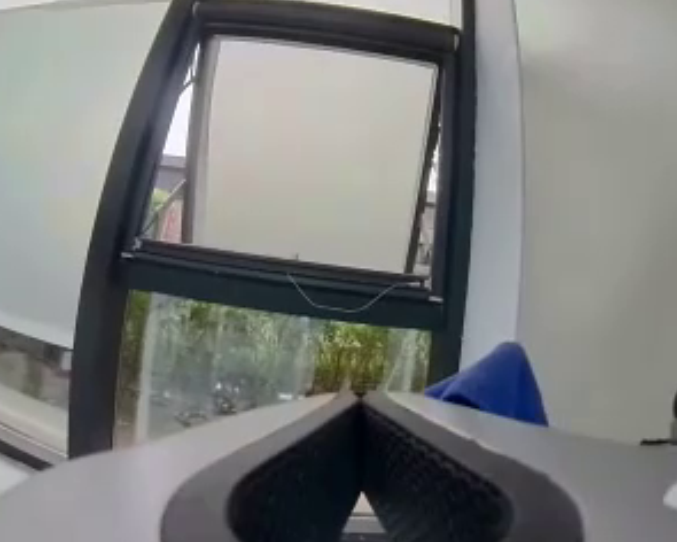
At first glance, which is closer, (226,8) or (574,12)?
(574,12)

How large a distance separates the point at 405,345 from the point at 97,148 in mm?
1135

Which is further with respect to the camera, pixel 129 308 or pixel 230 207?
pixel 230 207

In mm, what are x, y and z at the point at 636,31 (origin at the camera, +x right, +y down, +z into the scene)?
(383, -301, 290)

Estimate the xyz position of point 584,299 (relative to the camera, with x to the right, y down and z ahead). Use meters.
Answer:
(0.332, 0.046, 0.409)

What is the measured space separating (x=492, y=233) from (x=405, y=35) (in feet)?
2.269

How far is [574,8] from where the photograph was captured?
1.356ft

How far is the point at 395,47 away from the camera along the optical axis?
946 mm

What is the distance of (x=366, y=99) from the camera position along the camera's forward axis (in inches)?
41.86

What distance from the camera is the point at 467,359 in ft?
2.577

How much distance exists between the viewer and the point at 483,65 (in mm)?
829

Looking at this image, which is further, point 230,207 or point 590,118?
point 230,207

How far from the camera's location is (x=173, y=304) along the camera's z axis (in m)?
1.011

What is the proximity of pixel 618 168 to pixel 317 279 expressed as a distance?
665 mm

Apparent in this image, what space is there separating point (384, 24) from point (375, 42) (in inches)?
2.58

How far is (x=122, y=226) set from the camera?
0.836 m

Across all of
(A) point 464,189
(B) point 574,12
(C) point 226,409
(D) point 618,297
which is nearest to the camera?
(D) point 618,297

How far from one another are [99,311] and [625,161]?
1101 millimetres

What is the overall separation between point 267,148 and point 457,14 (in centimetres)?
78.9

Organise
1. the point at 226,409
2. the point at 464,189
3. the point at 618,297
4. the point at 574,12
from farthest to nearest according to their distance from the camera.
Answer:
the point at 226,409 > the point at 464,189 > the point at 574,12 > the point at 618,297

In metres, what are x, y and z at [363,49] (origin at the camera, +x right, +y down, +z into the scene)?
(0.073, -0.706, 0.971)

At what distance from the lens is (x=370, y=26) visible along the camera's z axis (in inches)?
36.02

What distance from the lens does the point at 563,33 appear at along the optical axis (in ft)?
1.491
